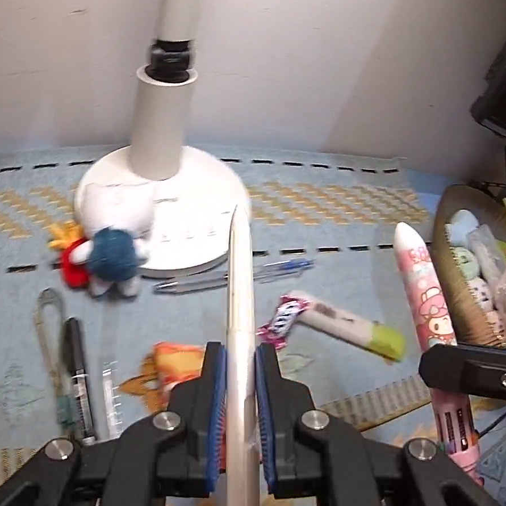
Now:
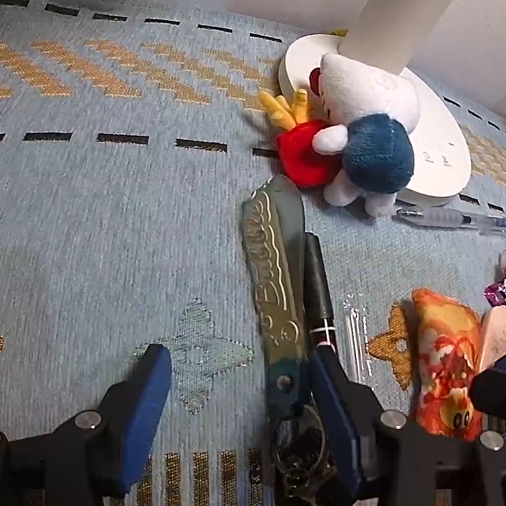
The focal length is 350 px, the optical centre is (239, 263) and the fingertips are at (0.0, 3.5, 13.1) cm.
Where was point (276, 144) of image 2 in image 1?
[61, 260]
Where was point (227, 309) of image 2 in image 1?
[31, 368]
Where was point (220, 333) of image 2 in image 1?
[26, 382]
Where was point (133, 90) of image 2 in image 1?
out of view
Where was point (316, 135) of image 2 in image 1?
[72, 252]
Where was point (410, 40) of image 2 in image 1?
[167, 142]
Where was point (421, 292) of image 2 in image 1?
[159, 345]
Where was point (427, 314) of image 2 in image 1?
[160, 361]
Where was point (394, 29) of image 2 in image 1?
[149, 138]
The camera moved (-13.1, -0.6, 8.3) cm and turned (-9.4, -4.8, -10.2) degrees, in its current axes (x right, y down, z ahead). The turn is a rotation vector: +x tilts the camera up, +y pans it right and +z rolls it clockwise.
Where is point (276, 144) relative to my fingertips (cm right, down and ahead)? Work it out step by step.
Match in image 1: (61, 260)
Lens distortion: too large to triangulate
Estimated depth ≈ 17.0 cm
Right of the camera ≈ 1.9 cm
Down from the camera ≈ -6.0 cm
From the fingertips = (right, down, depth) − fingertips = (1.9, -6.0, 17.0) − (0.0, 3.5, 13.1) = (1.9, -9.5, 3.9) cm
Would closing now pinch that exact spot? no
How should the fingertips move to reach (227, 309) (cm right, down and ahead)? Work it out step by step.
Match in image 1: (31, 368)
Lens distortion: too large to triangulate
Estimated depth ≈ 14.1 cm
Right of the camera = (x − centre x) × depth / focal length = (227 − 239) × 14.1 / 350 = -0.5 cm
Down from the camera = (y − centre y) × depth / focal length = (309 − 263) × 14.1 / 350 = 1.9 cm
From the fingertips = (right, down, depth) − fingertips = (-0.5, 1.9, 14.1) − (0.0, 3.5, 13.1) = (-0.5, -1.6, 1.0) cm
Would closing now pinch that exact spot? maybe
